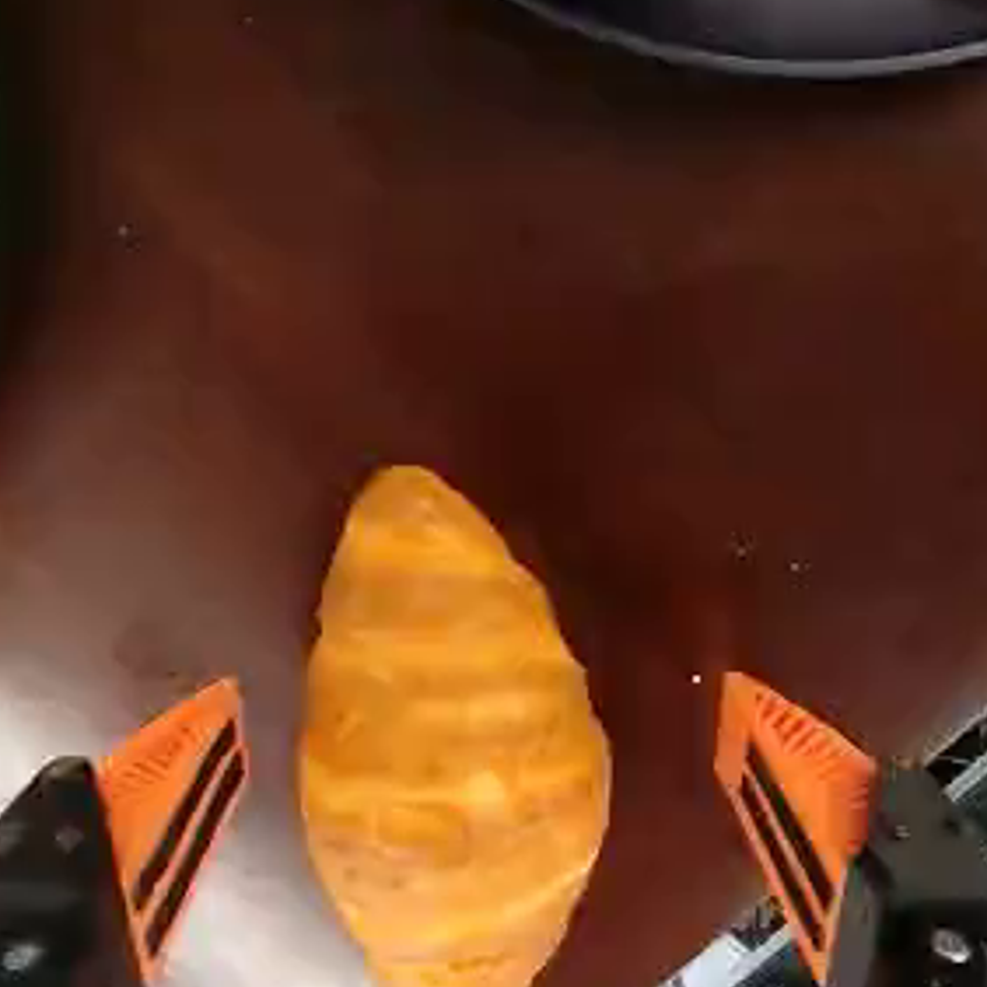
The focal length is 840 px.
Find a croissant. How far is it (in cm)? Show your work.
Position in the image: (453, 740)
Edge pixels: (299, 751), (608, 789)
Size in the image = √((608 − 299)² + (789 − 751)²) = 311 px
Real size ≈ 6.7 cm
Depth = focal length × real size ÷ size in the image = 840 × 6.7 ÷ 311 = 18.1 cm
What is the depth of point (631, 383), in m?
0.187
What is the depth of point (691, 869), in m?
0.219
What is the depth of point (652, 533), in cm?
19.6
